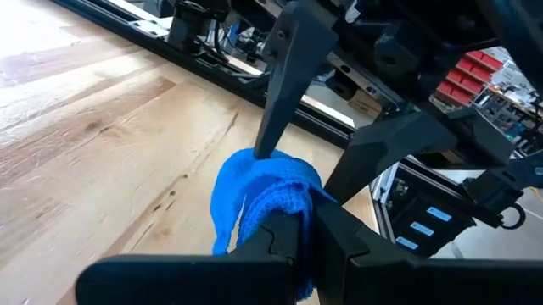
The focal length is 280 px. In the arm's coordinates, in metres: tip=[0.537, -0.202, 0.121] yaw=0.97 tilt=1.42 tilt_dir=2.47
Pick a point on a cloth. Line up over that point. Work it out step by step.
Cloth: pixel (265, 185)
Spot straight below the gripper: (298, 202)
Gap right in the image ≈ -0.017 m
Gap up in the image ≈ -0.005 m (measured parallel to the ground, though from here the point appears above the landing spot)
Image right, in the arm's axes = (cos(yaw), sin(yaw)) = (cos(0.97), sin(0.97)) = (0.565, 0.825)
Image up, in the arm's axes = (-sin(yaw), cos(yaw)) = (-0.825, 0.565)
Move = gap right × image right + gap up × image up = -0.017 × (0.565, 0.825) + (-0.005) × (-0.825, 0.565) = (-0.005, -0.017) m
New position = tip + move = (0.537, -0.202) + (-0.005, -0.017) = (0.532, -0.219) m
Length of the move = √((-0.005)² + (-0.017)²) = 0.018 m
Already lined up (within 0.02 m)? 0.018 < 0.02, so yes
